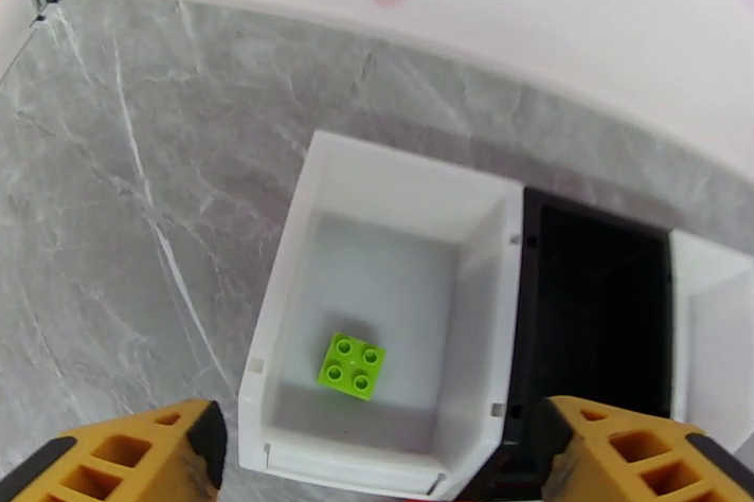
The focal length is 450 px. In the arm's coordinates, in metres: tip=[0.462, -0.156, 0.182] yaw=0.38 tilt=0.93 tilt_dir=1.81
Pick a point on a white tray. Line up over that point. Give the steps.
White tray: at (395, 293)
Going straight down, the gripper lands at: (327, 408)
Offset right in the picture: about 0.042 m
Offset up in the picture: about 0.076 m
Picture right, in the arm's axes = (cos(yaw), sin(yaw)) = (cos(0.38), sin(0.38)) = (0.929, 0.371)
Picture up, in the arm's axes = (-sin(yaw), cos(yaw)) = (-0.371, 0.929)
Move = offset right * picture right + offset up * picture up = 0.042 * (0.929, 0.371) + 0.076 * (-0.371, 0.929) = (0.011, 0.086) m
Goal = tip + move = (0.462, -0.156) + (0.011, 0.086) = (0.473, -0.070) m
Distance to move = sqrt(0.011^2 + 0.086^2) = 0.087 m
Lined up to begin with (within 0.02 m)? 0.087 >= 0.02, so no
